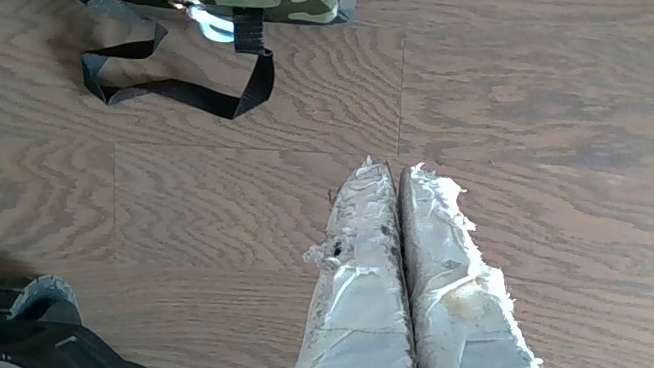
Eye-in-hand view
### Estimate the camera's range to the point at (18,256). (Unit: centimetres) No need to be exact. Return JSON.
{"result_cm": 61}

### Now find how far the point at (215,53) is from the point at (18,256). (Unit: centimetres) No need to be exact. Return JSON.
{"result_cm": 31}

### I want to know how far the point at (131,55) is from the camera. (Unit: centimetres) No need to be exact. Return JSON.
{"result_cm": 57}

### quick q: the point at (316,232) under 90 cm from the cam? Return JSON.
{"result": true}

